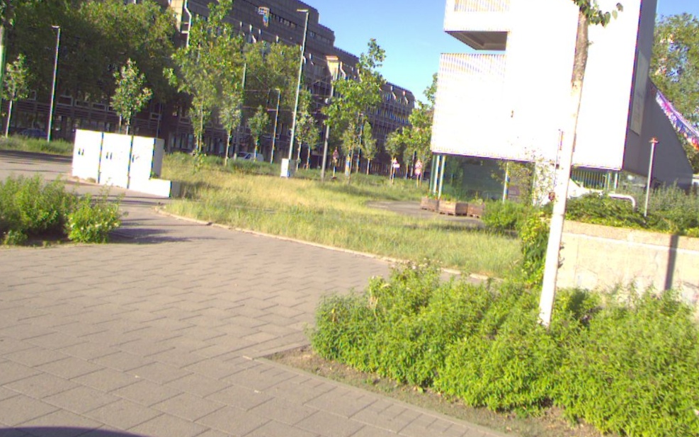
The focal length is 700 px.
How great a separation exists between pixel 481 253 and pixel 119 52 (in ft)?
249

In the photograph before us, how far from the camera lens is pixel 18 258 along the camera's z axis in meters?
7.39

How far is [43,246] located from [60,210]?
0.86m

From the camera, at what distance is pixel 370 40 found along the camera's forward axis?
3748 cm

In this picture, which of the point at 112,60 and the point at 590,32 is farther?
the point at 112,60

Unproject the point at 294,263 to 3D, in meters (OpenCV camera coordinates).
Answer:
(-0.69, 0.54, 8.90)

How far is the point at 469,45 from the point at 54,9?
31.6 m

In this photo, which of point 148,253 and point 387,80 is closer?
point 148,253

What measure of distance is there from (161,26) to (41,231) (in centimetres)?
7418

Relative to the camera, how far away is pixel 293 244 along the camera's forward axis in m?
10.7

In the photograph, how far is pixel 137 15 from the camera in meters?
78.2

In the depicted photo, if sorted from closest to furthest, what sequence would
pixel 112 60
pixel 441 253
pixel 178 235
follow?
pixel 178 235 → pixel 441 253 → pixel 112 60

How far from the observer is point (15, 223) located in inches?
329

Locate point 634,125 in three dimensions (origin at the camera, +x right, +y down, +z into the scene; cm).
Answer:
(1325, -418, 3202)

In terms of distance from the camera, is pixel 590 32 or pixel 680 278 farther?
pixel 680 278

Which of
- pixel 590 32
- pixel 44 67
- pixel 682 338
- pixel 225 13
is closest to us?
pixel 682 338

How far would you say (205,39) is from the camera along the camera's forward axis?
26223mm

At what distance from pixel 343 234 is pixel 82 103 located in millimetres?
65727

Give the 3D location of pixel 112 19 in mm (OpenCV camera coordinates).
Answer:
(-23479, -19035, 68986)

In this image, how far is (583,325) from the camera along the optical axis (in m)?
5.98

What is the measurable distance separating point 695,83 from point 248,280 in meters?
69.9

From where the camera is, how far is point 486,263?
9.98 meters

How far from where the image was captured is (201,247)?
9411 mm
